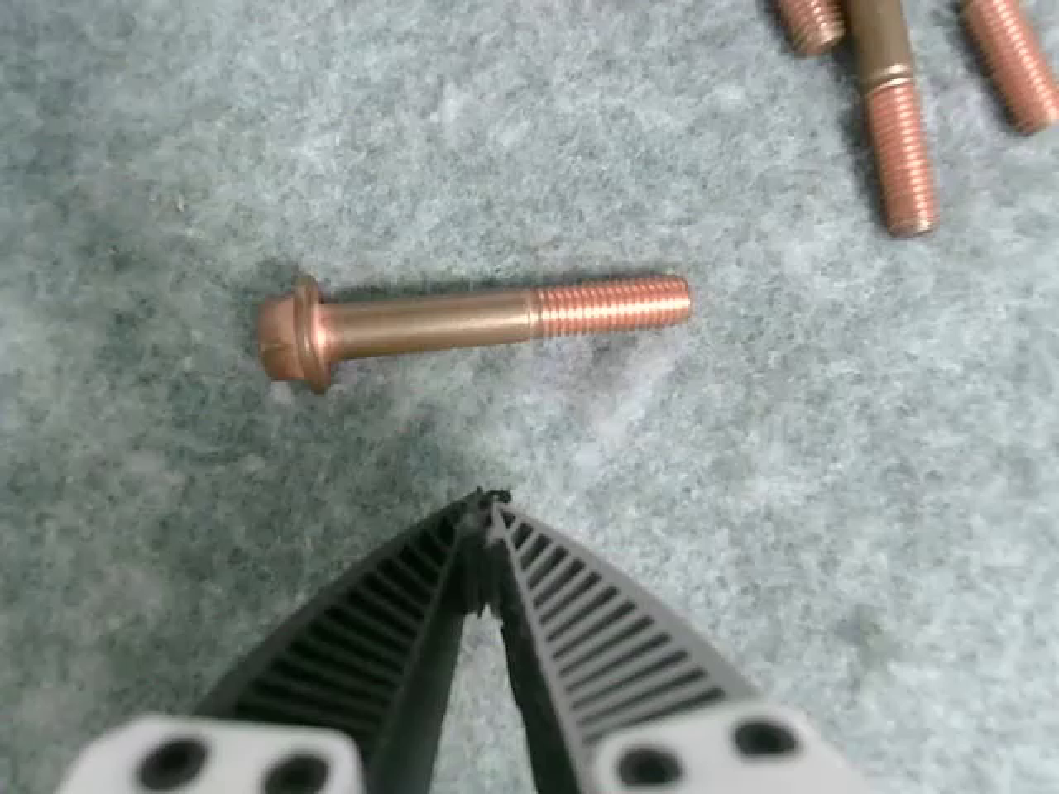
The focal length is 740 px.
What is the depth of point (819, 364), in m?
0.137
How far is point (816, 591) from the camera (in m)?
0.132
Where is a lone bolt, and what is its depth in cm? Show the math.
Location: (472, 323)
Edge pixels: (257, 336), (608, 331)
Apparent span = sqrt((608 - 257)^2 + (336 - 331)^2) = 351 px
Real span ≈ 5.9 cm
Depth = focal length * real span / apparent span = 740 * 5.9 / 351 = 12.4 cm
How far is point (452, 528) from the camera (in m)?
0.114
